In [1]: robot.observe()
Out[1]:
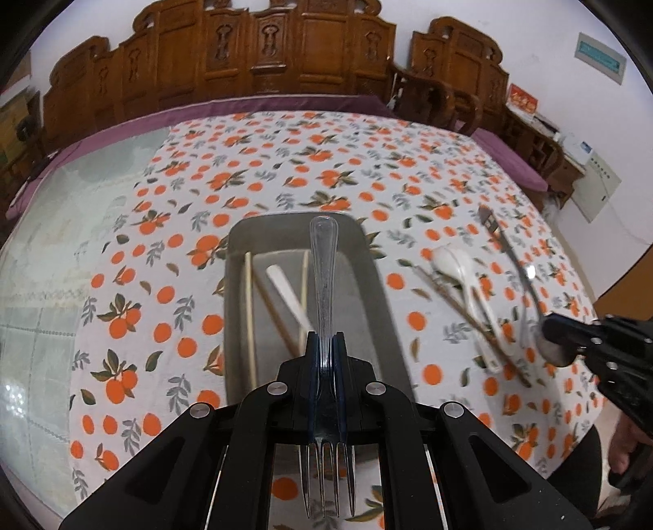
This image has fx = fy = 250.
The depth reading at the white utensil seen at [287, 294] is 230 mm.
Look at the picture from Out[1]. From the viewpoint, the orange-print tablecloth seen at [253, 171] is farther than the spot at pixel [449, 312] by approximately 99 mm.
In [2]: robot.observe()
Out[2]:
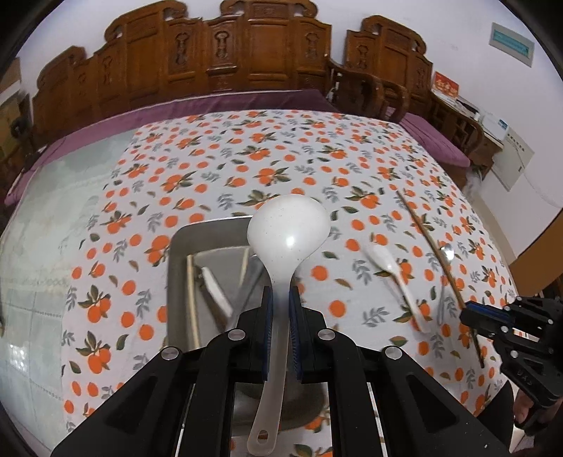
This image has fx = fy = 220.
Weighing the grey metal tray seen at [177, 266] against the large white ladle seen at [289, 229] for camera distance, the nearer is the large white ladle.
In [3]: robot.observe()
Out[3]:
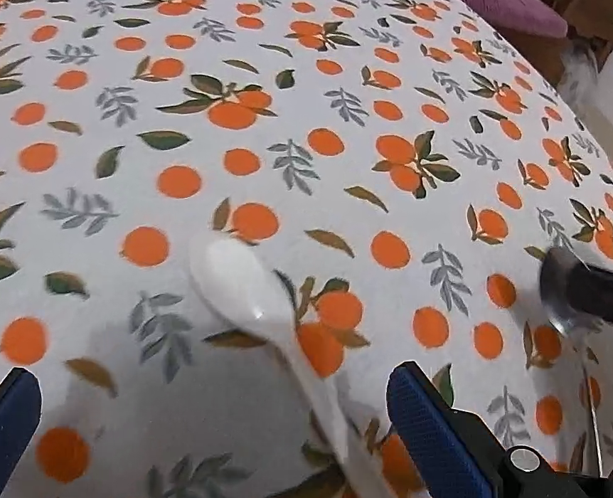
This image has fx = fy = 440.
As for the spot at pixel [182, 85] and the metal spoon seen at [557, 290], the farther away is the spot at pixel [182, 85].
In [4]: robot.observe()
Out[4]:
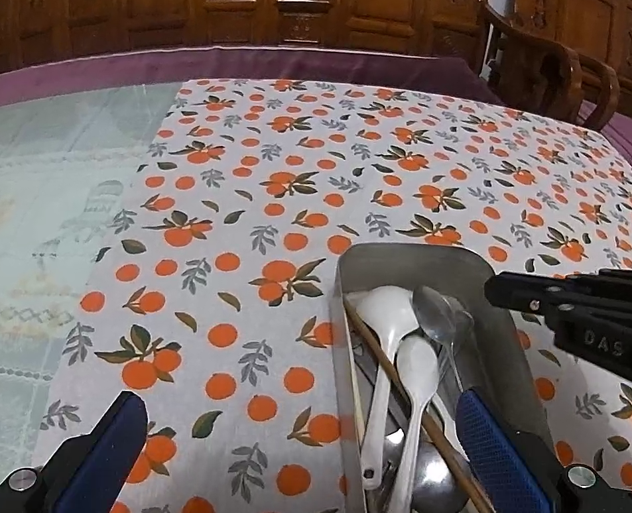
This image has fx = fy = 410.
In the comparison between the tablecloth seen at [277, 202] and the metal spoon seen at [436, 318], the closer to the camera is the metal spoon.
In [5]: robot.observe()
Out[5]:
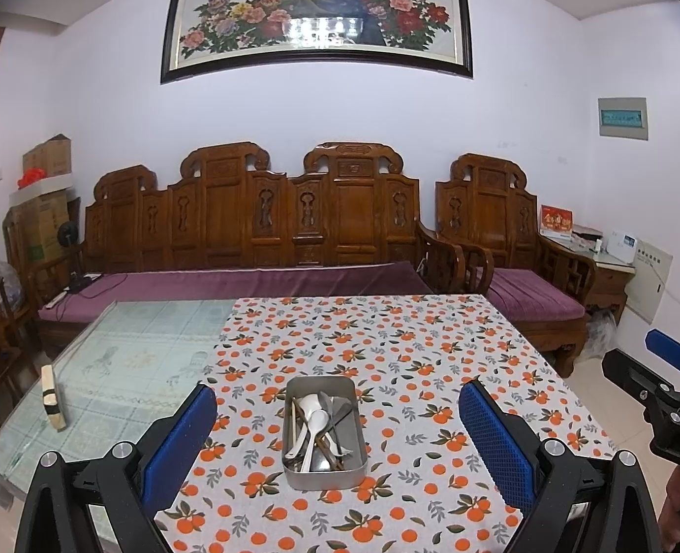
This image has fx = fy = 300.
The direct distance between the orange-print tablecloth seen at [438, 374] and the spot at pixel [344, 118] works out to 1376 mm.
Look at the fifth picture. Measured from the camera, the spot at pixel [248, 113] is 1428 mm away.
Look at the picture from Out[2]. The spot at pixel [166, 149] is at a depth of 395 mm.
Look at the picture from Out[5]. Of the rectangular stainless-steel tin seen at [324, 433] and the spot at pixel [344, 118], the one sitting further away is the spot at pixel [344, 118].
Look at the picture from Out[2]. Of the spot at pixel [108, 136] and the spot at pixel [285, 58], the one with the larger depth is the spot at pixel [285, 58].
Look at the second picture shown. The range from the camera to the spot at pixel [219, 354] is 68 mm.
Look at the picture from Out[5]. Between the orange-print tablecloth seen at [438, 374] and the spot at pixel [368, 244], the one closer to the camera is the orange-print tablecloth seen at [438, 374].
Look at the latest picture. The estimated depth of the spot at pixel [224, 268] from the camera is 1558 mm.
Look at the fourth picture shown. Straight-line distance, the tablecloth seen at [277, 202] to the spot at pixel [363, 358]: 190 mm.
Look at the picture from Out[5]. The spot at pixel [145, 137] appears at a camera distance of 1410 mm.
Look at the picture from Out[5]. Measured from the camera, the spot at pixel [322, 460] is 407 mm away.
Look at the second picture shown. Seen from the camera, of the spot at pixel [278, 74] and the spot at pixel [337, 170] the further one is the spot at pixel [278, 74].
